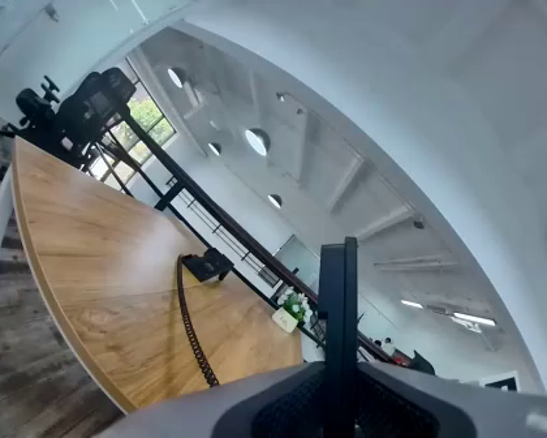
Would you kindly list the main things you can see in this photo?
I can see a wooden table, a coiled cable attached to a small device, a potted plant with flowers, camera-like equipment on a tripod, a railing, a window and ceiling lights.
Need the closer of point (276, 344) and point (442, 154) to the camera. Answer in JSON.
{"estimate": "point (276, 344)"}
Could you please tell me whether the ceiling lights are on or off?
Switched on
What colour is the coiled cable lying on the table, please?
The coiled cable is black.
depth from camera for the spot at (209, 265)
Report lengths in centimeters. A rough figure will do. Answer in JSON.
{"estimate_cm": 75}
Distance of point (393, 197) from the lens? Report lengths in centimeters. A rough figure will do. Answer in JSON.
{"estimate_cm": 360}
